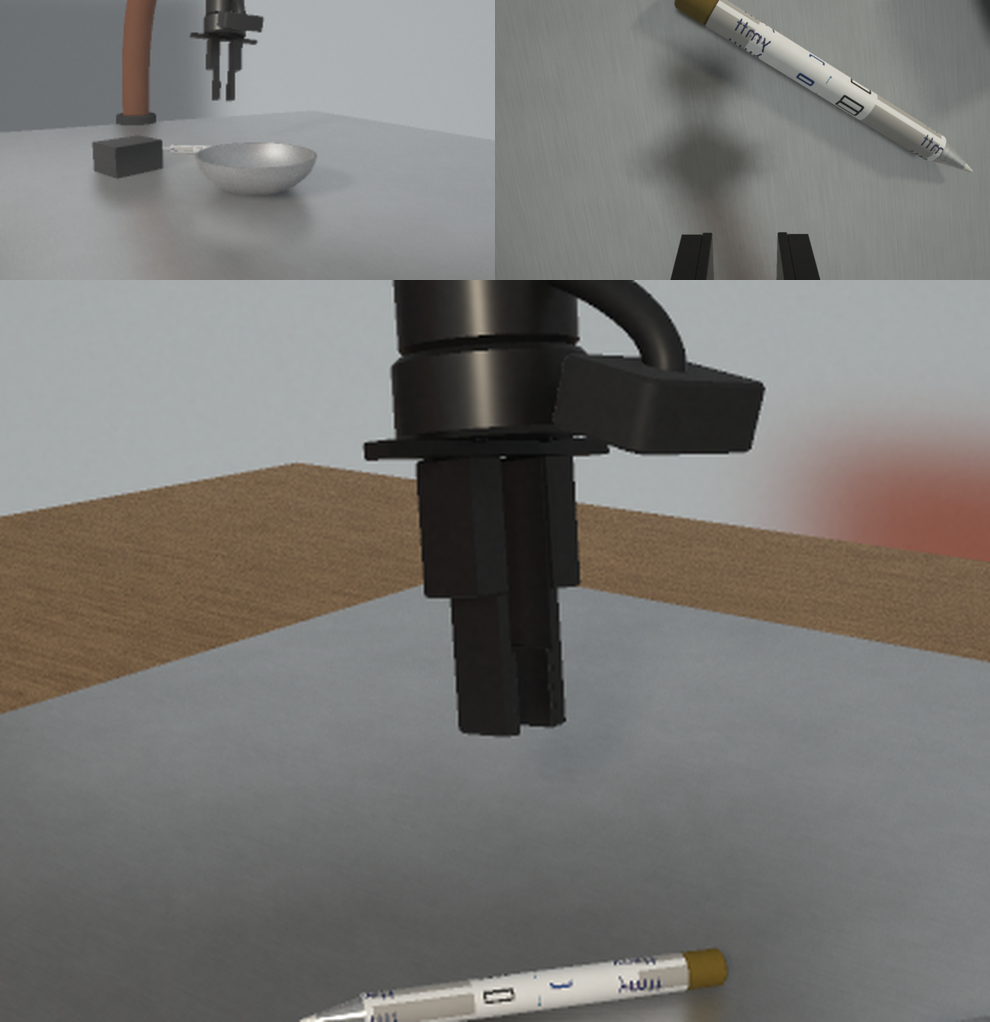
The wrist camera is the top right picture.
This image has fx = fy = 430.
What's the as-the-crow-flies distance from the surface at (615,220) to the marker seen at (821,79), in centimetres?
10.5cm
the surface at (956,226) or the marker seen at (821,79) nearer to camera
The marker seen at (821,79)
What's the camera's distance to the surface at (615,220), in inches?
7.3in
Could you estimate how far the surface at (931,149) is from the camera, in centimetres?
18.1cm
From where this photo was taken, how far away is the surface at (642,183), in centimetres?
18.4cm
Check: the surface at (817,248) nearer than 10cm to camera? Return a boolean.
False
